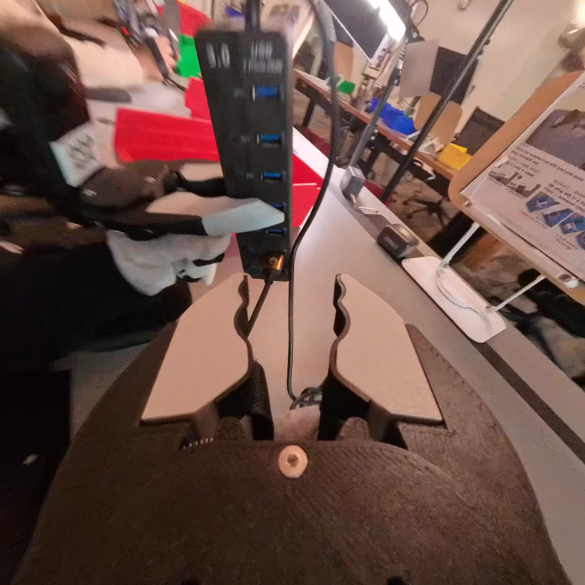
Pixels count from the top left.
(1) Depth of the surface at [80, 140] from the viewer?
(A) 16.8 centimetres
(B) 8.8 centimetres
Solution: A
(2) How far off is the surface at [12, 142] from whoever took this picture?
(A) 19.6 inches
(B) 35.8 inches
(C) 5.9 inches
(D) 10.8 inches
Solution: C
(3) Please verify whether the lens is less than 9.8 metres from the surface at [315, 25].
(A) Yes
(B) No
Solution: A
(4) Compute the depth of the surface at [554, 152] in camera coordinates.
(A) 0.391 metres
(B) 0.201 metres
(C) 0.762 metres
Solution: A
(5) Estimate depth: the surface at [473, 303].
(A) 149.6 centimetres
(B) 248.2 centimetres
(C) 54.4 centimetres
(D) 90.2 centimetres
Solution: C
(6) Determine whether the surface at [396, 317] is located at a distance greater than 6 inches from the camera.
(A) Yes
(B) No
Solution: B
